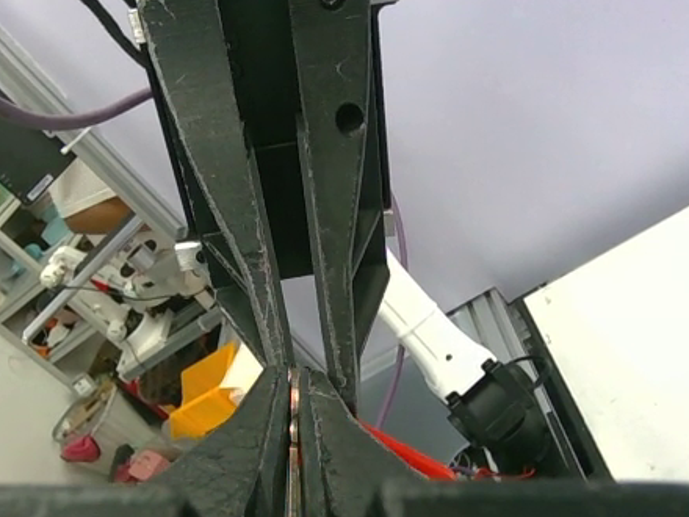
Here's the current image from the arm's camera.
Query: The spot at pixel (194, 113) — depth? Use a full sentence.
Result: The camera sees the spot at pixel (194, 113) at a depth of 16.8 centimeters.
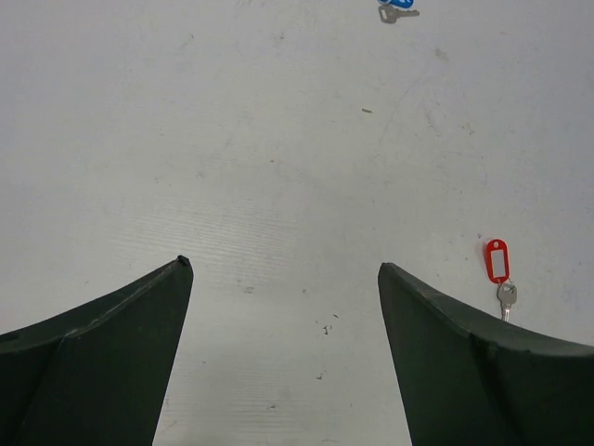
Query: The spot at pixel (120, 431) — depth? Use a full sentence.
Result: The camera sees the spot at pixel (120, 431) at a depth of 9.3 centimeters.
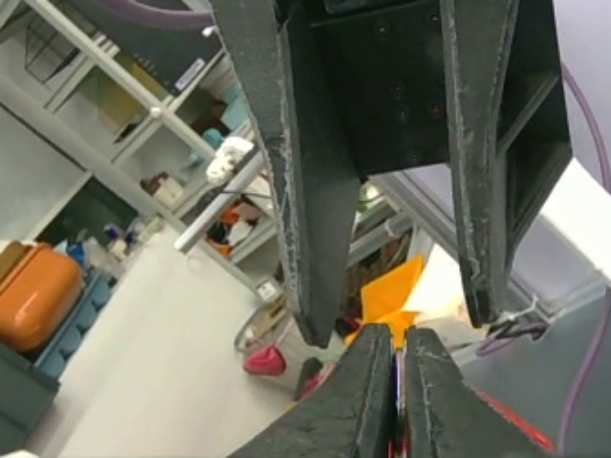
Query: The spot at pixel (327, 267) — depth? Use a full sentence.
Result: The camera sees the spot at pixel (327, 267) at a depth of 17.6 centimeters.
